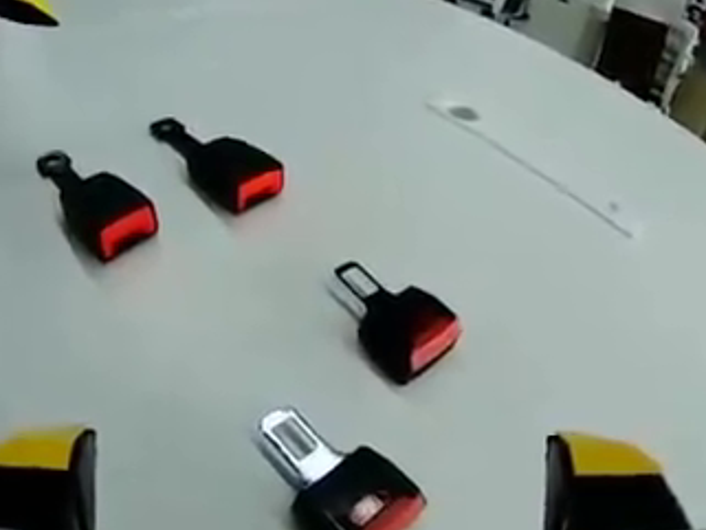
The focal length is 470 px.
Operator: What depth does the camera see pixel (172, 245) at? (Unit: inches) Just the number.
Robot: 12.1
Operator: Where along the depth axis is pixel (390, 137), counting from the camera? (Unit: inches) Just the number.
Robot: 18.6
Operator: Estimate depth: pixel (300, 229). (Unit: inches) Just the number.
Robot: 13.6
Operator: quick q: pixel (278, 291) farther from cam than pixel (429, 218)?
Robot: No.
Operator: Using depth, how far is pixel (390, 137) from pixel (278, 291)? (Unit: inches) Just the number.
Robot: 9.6
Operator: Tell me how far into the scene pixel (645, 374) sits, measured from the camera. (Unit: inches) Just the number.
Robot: 12.2
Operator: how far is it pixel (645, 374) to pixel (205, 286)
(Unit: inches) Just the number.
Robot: 13.3
